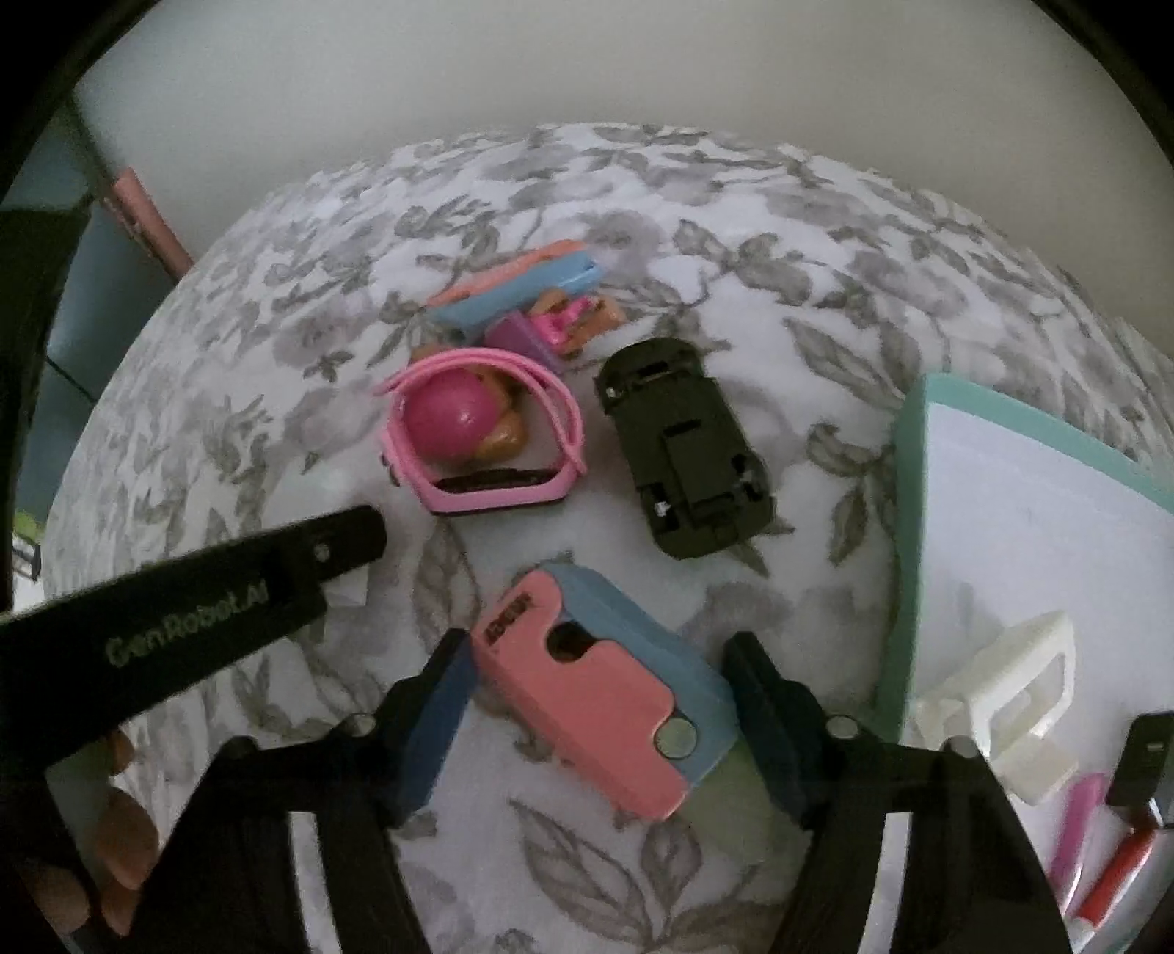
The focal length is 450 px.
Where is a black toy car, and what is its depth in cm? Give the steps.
Location: (683, 448)
Opposite edges: (628, 467), (738, 424)
Apparent size = √((738 − 628)² + (467 − 424)²) = 118 px
Actual size ≈ 3.4 cm
Depth = focal length × actual size ÷ apparent size = 450 × 3.4 ÷ 118 = 13.0 cm
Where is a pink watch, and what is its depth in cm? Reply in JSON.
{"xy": [504, 497], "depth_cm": 13.5}
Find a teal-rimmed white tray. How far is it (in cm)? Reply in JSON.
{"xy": [910, 529], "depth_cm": 10.6}
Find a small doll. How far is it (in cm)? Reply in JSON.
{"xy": [566, 323], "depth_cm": 13.9}
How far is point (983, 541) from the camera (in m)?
0.115
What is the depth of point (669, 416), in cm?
12.8
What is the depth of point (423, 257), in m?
0.226
